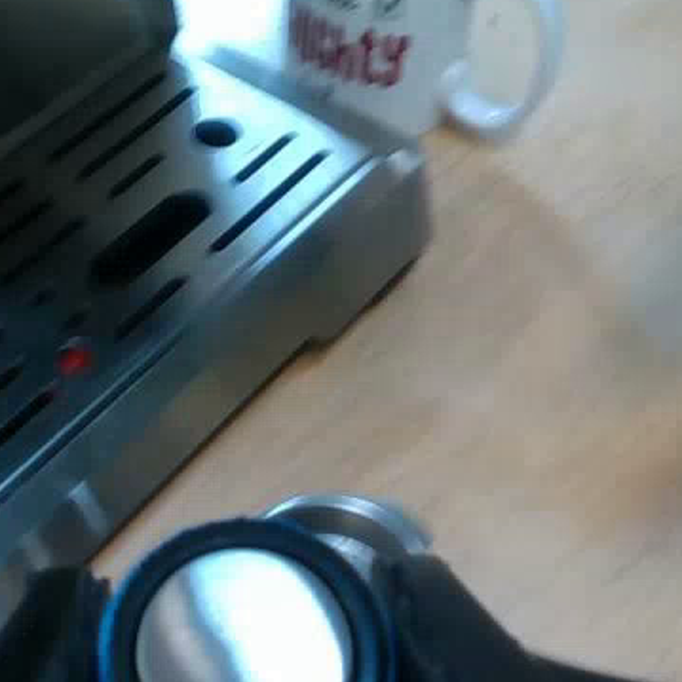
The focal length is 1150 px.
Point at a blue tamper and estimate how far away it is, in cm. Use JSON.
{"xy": [247, 656], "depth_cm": 9.4}
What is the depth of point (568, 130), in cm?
51.8
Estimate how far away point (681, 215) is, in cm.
48.2
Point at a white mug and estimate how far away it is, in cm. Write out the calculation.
Position in the image: (409, 16)
Endpoints: (285, 23), (559, 23)
Apparent size = 559 - 285 = 274 px
True size ≈ 11.3 cm
Distance from the camera = focal length × true size / apparent size = 1150 × 11.3 / 274 = 47.4 cm
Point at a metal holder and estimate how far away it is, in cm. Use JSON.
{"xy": [346, 519], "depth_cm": 32.3}
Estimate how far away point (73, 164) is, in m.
0.426
